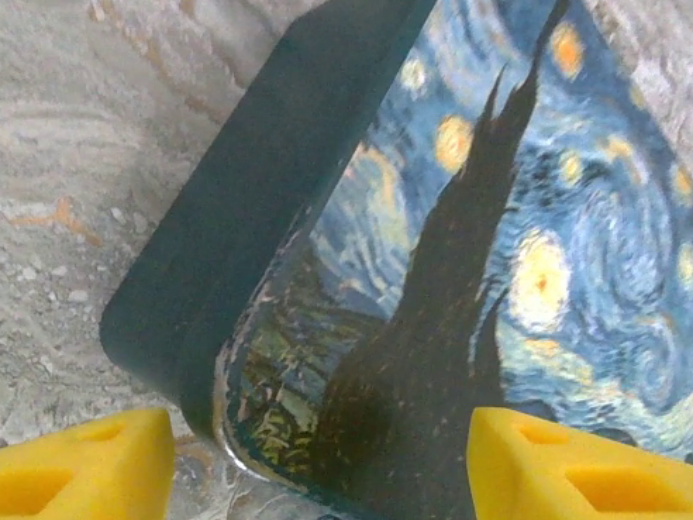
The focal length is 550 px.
In camera coordinates, point (464, 169) has a depth of 110 mm.
Along the camera's viewing axis, point (244, 33) is 160 mm out.
In the real scene, point (464, 169) and point (244, 33) are separated by 89 mm, point to point.
The vector from point (490, 484) to point (634, 112) has a length of 114 mm.
From the lens, point (335, 403) is about 91 mm away.
When point (141, 347) and point (490, 484) are compared by camera distance, the farther is point (141, 347).
Point (141, 453) sits 79 mm from the camera.
